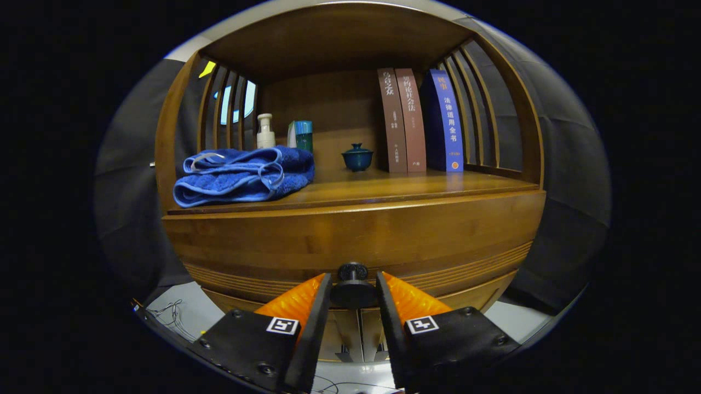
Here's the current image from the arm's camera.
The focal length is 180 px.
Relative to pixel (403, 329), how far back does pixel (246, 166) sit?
107 mm
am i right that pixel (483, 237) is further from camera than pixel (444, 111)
No
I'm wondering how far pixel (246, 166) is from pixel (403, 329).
214 mm
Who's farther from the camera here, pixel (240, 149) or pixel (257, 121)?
Pixel (257, 121)
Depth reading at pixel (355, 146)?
376 mm
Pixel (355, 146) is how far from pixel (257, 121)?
322 mm
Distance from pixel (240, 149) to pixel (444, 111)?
473 mm
